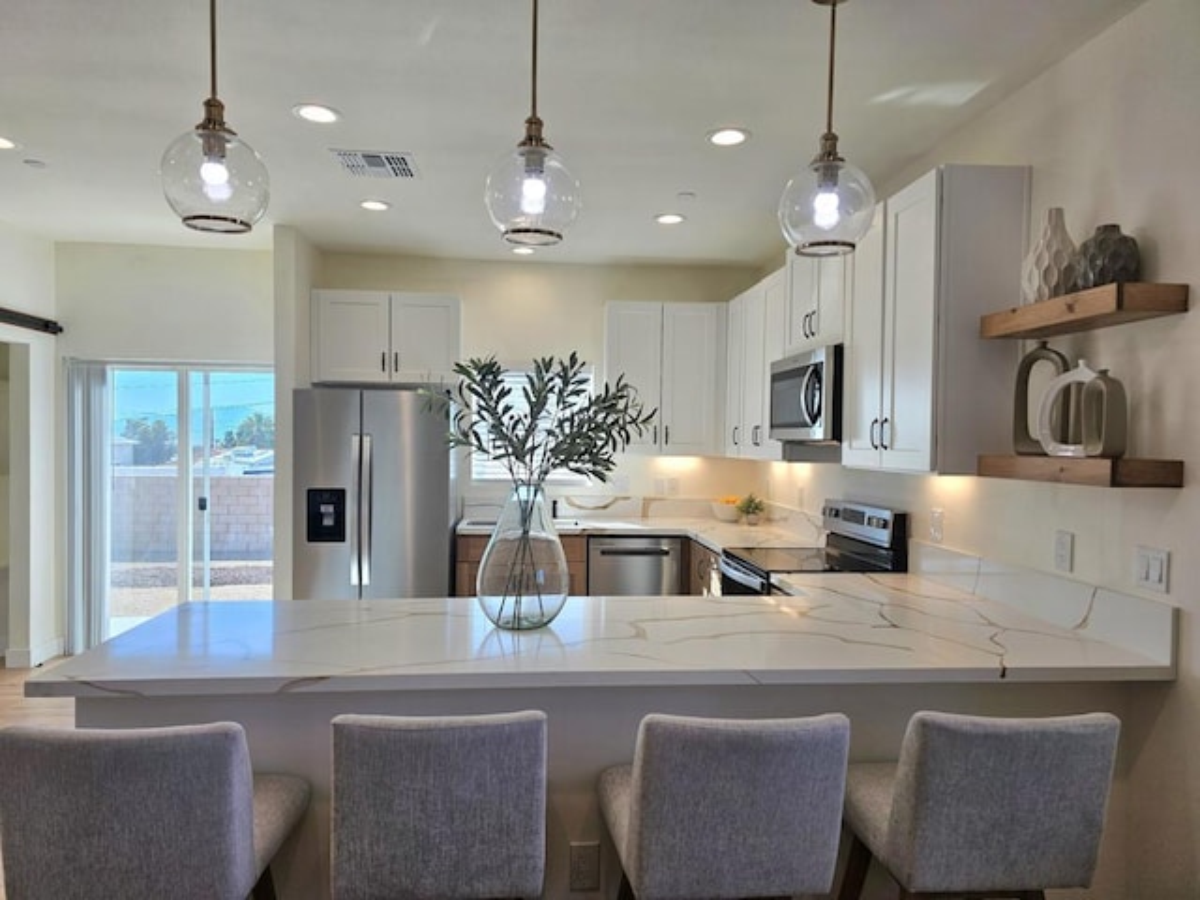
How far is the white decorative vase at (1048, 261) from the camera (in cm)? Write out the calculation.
Opposite edges: (1061, 207), (1031, 303)
Actual size ≈ 27.1 cm
Size in pixels = sqrt((1061 - 1031)^2 + (303 - 207)^2) = 101 px
Focal length ≈ 760 px
Depth = focal length * actual size / size in pixels = 760 * 27.1 / 101 = 203.9 cm
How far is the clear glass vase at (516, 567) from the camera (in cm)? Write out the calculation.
Opposite edges: (523, 484), (522, 630)
Actual size ≈ 38.4 cm
Size in pixels = sqrt((523 - 522)^2 + (630 - 484)^2) = 146 px
Depth = focal length * actual size / size in pixels = 760 * 38.4 / 146 = 199.9 cm
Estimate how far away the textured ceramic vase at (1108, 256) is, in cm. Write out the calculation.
Opposite edges: (1076, 256), (1141, 256)
Actual size ≈ 16.6 cm
Size in pixels = 1141 - 1076 = 65 px
Depth = focal length * actual size / size in pixels = 760 * 16.6 / 65 = 194.1 cm
